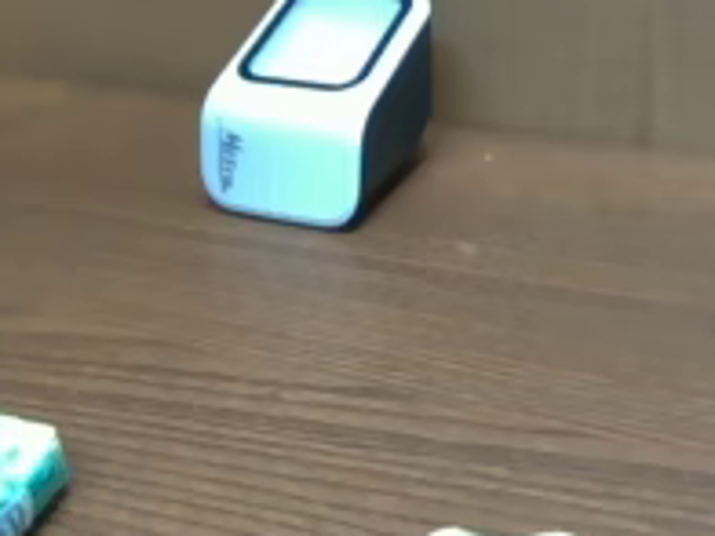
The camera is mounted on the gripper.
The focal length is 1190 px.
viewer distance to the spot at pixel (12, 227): 59.9 centimetres
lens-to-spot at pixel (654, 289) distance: 51.1 centimetres
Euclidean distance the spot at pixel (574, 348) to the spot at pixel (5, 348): 23.5 centimetres
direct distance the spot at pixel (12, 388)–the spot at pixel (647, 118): 36.1 centimetres
